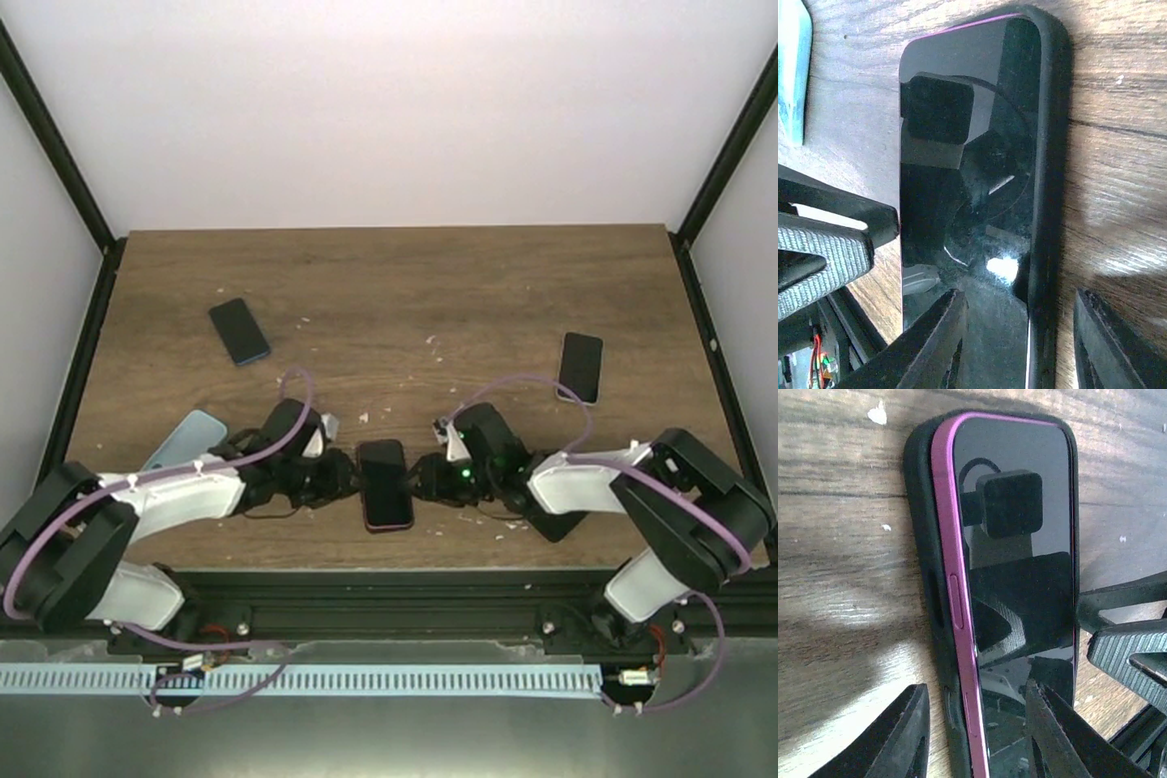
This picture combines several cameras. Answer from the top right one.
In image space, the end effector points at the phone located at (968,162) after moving up.
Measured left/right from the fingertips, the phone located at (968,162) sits 0.02m left.
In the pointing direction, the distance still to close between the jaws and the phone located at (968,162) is 0.03m.
